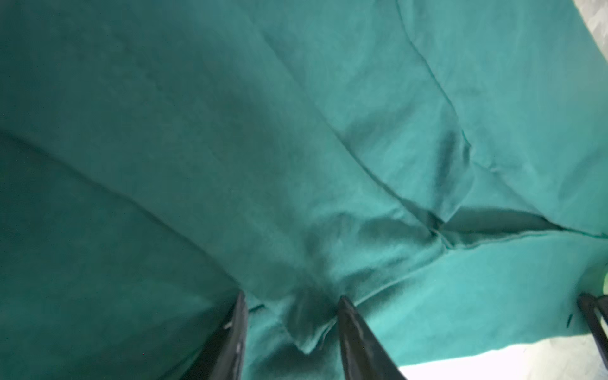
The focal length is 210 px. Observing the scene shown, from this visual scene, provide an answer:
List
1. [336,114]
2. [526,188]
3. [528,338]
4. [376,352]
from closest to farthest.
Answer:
[376,352] < [336,114] < [526,188] < [528,338]

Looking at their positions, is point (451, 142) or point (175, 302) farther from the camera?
point (451, 142)

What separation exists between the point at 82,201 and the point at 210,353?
0.202 ft

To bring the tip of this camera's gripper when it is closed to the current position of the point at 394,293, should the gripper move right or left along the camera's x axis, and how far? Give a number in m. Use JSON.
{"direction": "right", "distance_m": 0.057}

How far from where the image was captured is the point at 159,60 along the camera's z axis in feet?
0.229

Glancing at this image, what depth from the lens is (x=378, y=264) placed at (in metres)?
0.108

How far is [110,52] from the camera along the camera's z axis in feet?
0.210

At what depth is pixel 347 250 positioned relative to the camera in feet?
0.328

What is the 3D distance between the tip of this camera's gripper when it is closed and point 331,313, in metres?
0.020

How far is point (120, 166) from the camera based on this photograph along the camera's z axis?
0.233 feet

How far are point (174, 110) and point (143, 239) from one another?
0.045 meters

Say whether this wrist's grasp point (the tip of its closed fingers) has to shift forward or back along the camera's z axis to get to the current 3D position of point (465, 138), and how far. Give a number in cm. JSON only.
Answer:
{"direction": "forward", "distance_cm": 2.0}

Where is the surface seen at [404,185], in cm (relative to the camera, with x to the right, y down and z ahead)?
(5.6, 0.1, 10.7)

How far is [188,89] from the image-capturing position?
74 millimetres

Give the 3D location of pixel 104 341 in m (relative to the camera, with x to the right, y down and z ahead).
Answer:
(-0.068, 0.053, 0.076)

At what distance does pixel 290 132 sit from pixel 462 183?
99 millimetres

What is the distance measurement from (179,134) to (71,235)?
0.152ft

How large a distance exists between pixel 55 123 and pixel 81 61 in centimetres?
1.9

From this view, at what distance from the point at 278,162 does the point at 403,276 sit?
8.9 centimetres

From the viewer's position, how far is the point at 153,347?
0.264 feet

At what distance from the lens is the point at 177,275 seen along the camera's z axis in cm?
8.1

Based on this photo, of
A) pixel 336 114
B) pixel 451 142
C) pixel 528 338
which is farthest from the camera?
pixel 528 338

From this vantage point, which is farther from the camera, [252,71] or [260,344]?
[260,344]

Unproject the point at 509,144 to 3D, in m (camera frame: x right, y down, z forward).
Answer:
(0.127, -0.021, 0.125)

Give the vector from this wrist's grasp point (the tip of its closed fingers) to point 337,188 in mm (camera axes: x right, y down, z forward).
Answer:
(20, -49, 1)

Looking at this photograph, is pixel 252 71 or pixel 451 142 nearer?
pixel 252 71

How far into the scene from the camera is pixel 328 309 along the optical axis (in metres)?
0.100
